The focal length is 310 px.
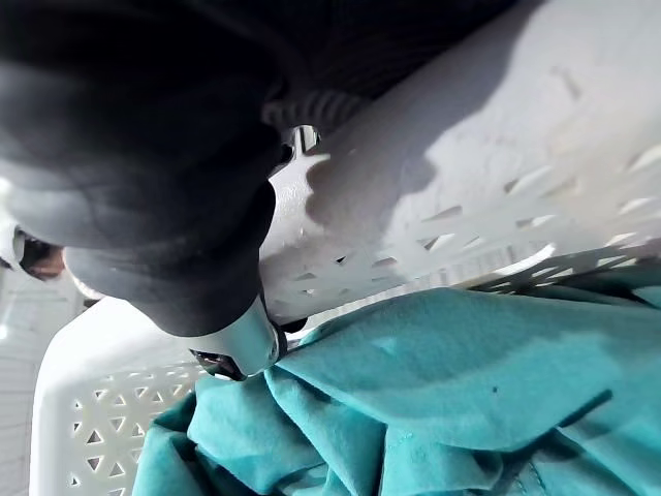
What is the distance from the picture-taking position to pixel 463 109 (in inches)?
2.06

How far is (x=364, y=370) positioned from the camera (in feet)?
0.32

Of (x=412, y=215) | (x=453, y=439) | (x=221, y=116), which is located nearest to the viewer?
(x=221, y=116)

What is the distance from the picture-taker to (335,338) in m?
0.10

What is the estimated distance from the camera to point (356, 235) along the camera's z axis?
2.65 inches

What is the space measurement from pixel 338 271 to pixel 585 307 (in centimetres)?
7.4

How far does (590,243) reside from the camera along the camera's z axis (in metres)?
0.08

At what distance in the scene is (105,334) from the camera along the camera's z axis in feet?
0.34

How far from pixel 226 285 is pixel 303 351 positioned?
2.00 inches

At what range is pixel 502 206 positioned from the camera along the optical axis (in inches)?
2.37

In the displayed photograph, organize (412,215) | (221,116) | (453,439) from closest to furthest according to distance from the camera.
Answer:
(221,116)
(412,215)
(453,439)

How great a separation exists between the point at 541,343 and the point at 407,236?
0.06 m

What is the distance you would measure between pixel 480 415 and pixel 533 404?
0.01 metres

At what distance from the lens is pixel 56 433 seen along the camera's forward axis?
136 mm

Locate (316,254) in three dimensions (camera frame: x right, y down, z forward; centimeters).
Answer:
(-0.1, -0.1, 7.3)

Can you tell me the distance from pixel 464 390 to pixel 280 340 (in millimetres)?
57

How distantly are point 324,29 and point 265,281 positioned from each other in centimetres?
5.5

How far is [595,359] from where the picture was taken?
0.278 ft

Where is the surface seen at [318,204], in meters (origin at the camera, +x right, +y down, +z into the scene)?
(-0.001, -0.012, 0.066)

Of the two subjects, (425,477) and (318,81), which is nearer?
(318,81)

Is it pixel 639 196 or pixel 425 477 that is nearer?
pixel 639 196

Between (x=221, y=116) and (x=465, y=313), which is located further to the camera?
(x=465, y=313)

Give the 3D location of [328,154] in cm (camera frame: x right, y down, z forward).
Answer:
(0.1, -2.1, 6.3)
